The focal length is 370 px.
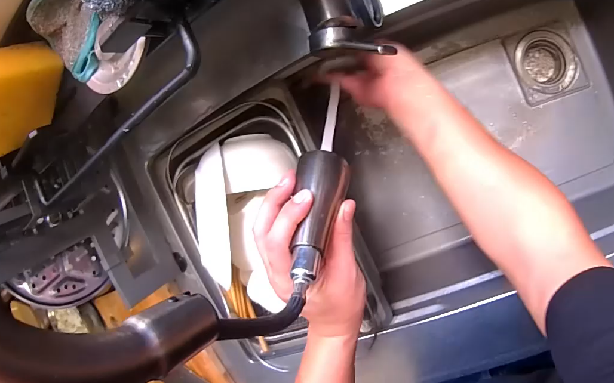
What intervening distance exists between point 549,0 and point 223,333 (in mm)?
637

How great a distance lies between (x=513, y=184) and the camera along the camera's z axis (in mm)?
292

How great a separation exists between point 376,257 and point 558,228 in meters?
0.386

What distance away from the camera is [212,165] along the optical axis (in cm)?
41.2

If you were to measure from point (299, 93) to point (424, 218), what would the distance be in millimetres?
284

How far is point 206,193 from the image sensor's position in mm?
406

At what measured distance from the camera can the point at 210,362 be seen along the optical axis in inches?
21.69

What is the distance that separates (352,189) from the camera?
2.085 feet

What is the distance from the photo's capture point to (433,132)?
34.8 cm

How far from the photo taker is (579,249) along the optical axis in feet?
0.820

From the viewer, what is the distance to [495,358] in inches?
15.59

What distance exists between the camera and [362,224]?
0.628 m

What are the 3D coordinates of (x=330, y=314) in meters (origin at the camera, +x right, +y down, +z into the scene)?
(0.019, 0.106, 0.304)

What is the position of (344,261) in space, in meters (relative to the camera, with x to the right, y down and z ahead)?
(0.031, 0.058, 0.302)

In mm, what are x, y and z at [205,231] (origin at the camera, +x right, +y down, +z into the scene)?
(-119, 44, 416)

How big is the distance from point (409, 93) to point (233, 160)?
0.211 m
